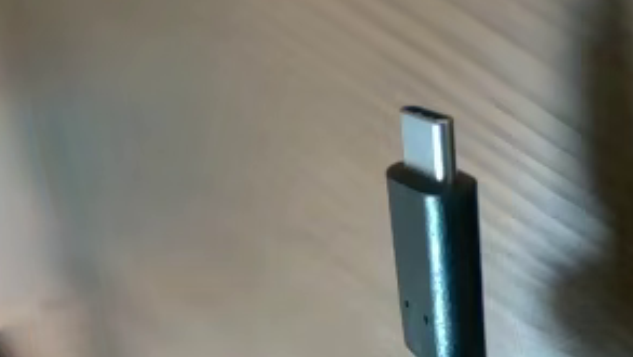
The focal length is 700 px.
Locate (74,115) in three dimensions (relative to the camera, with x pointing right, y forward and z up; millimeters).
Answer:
(-68, 217, 18)

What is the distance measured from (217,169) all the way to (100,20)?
2.02 inches

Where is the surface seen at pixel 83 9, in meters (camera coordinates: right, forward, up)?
(-0.057, 0.187, 0.042)

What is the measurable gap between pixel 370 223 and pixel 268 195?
3.0 centimetres

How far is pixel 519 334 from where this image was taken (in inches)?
4.01

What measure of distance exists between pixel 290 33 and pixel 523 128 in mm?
49

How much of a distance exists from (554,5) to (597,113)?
0.01m

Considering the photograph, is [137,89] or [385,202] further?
[137,89]

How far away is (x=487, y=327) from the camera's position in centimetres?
10.7

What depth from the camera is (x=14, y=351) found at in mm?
427

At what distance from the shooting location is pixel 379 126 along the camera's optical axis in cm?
11.2

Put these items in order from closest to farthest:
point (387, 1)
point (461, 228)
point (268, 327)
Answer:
point (461, 228) < point (387, 1) < point (268, 327)

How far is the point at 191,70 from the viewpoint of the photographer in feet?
0.50

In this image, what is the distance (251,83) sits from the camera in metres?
0.14

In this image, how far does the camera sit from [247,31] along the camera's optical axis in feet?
0.43

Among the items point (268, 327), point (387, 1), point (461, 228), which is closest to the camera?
point (461, 228)

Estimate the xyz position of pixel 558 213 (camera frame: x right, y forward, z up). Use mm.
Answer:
(32, 89, -5)

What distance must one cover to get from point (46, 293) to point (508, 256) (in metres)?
0.27

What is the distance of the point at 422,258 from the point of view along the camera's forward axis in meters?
0.08

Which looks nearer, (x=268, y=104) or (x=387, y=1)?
(x=387, y=1)

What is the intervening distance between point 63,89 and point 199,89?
0.08 meters

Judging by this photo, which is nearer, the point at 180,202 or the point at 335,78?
the point at 335,78

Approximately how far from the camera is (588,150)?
0.08 meters
